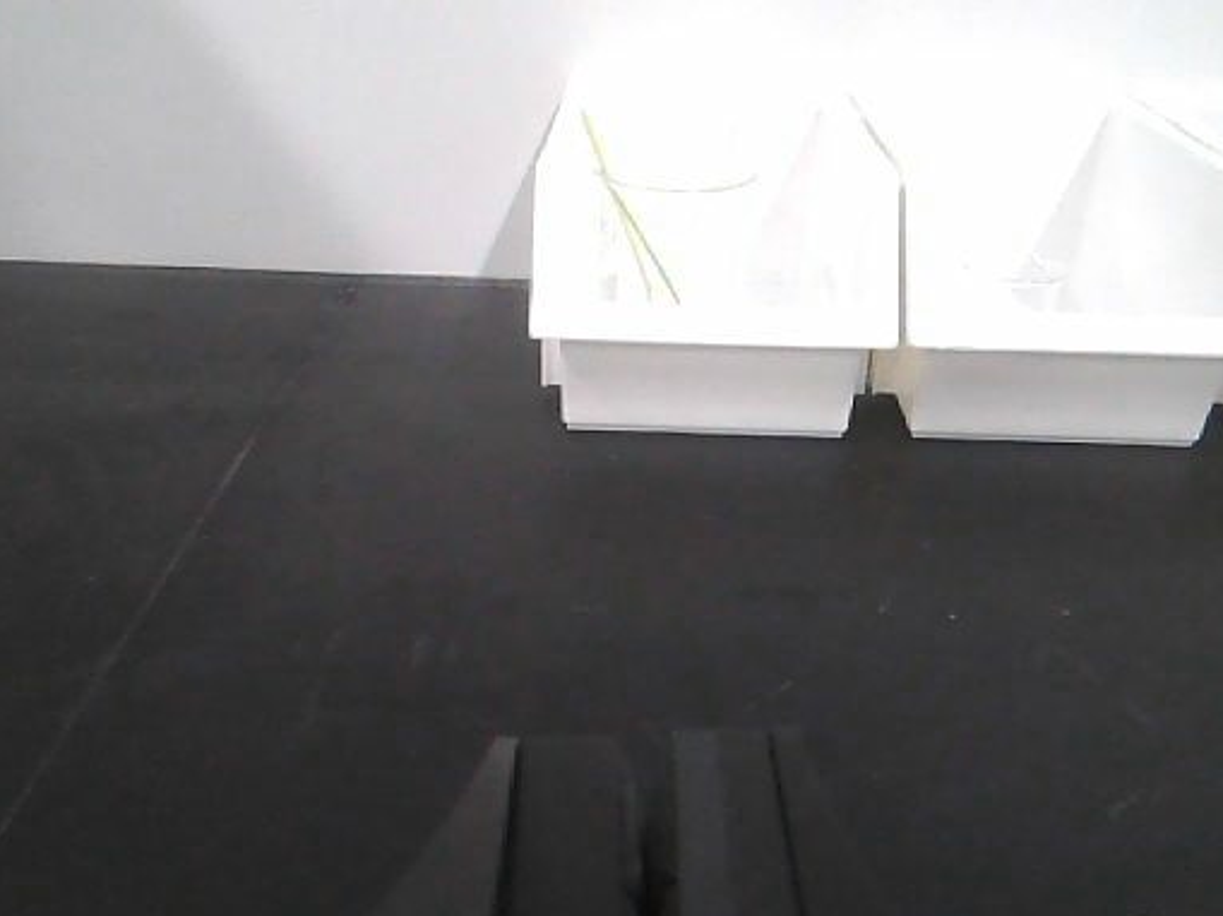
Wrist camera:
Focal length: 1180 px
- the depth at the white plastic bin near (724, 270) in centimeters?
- Around 56.9 cm.
